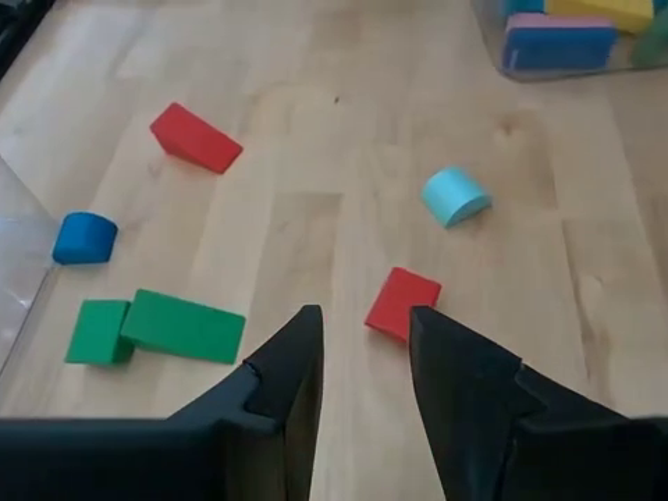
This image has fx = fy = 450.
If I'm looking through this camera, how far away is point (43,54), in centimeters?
It's about 43.8 centimeters away.

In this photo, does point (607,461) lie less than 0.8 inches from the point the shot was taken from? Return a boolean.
False

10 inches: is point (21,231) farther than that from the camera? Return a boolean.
True

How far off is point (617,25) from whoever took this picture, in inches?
13.4 inches or so.

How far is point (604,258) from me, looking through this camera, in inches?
Depth: 10.6 inches.

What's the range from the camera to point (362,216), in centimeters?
It's 30.1 centimeters away.

